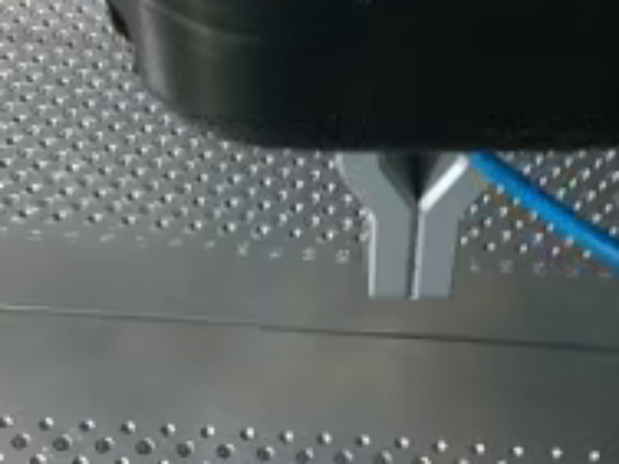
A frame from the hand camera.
### Along the viewing direction, how far away is the surface at <44, 445>, in centimeters? Round it. Answer in a sentence.
The surface at <44, 445> sits 50 centimetres from the camera.

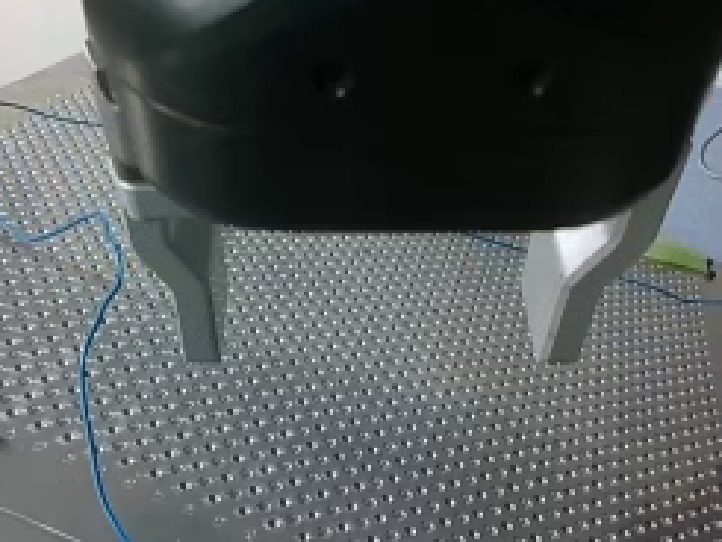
### Along the viewing direction, how far away is the surface at <502, 493>, in centimeters? Round it. Answer in a sentence.
The surface at <502, 493> sits 62 centimetres from the camera.

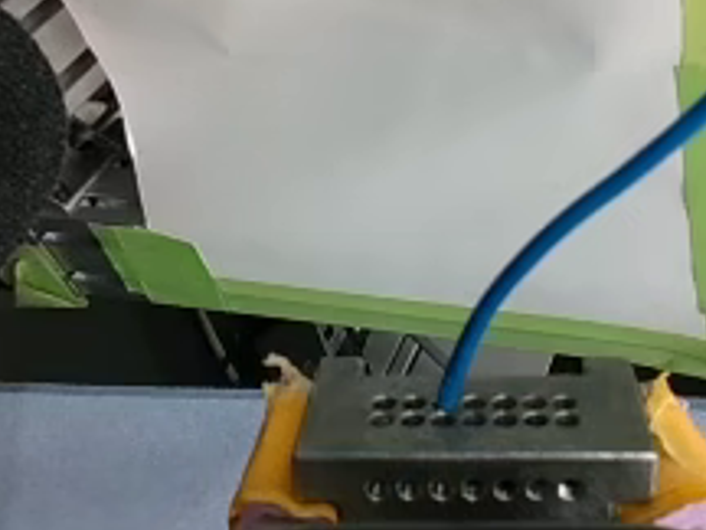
### Along the viewing direction, how far away is the surface at <246, 148>, in centimeters? Round it. Answer in a sentence.
The surface at <246, 148> sits 42 centimetres from the camera.

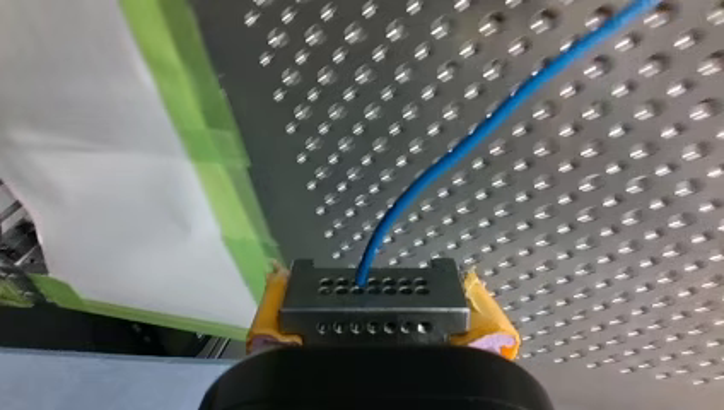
### Along the viewing direction, how far away is the surface at <45, 43>, in centimeters? Round it. Answer in a sentence.
The surface at <45, 43> sits 31 centimetres from the camera.

